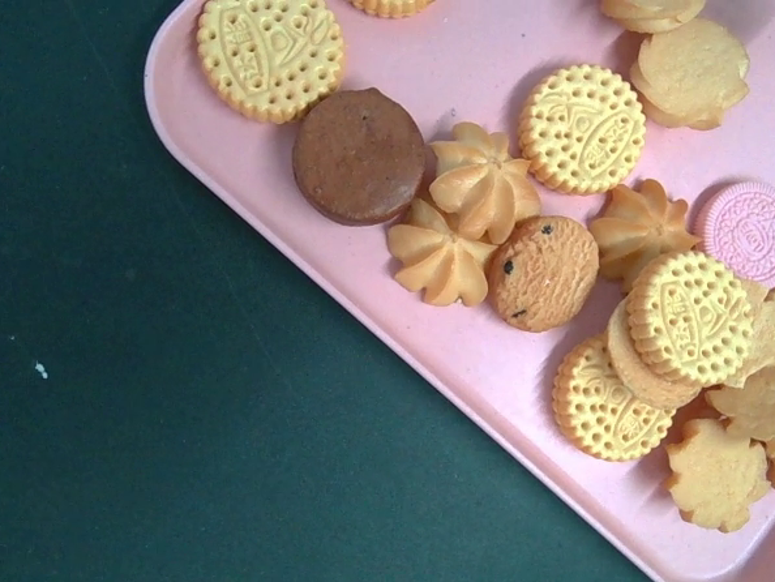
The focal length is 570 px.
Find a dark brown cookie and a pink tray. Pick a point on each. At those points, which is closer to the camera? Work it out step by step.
Dark brown cookie: at (359, 155), depth: about 18.4 cm
Pink tray: at (455, 59), depth: about 20.6 cm
Depths: 18.4 < 20.6
Closer to the camera: dark brown cookie
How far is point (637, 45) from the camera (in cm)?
21.8
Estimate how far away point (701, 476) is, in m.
0.21
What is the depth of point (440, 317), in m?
0.21
